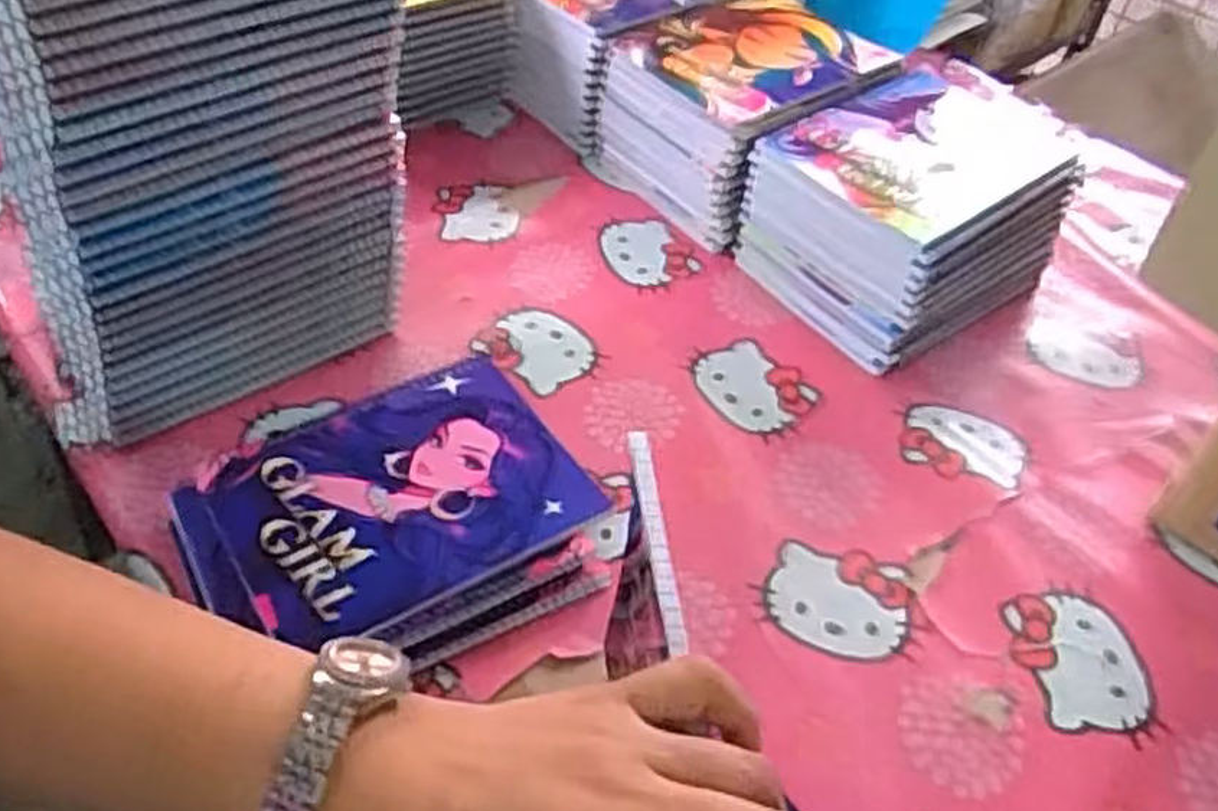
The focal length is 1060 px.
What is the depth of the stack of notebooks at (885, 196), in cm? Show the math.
Edge pixels: (760, 286), (1068, 130)
Physical span ~ 26.1 cm
Span in the image = sqrt((1068 - 760)**2 + (286 - 130)**2) = 345 px
Distance = focal length * physical span / span in the image = 1060 * 26.1 / 345 = 80.2 cm
